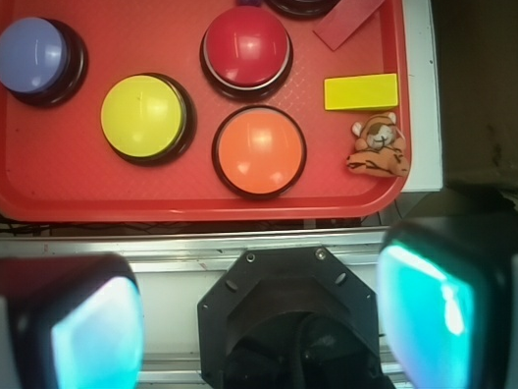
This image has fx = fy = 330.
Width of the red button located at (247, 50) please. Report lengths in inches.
approximately 3.1 in

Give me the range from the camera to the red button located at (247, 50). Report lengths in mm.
approximately 287 mm

